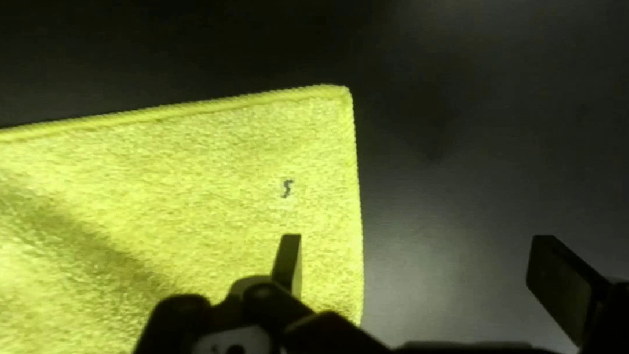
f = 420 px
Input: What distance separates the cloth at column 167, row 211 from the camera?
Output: That's 0.204 m.
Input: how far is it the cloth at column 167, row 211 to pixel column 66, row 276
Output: ~0.049 m
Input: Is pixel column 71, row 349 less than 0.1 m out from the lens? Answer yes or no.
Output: No
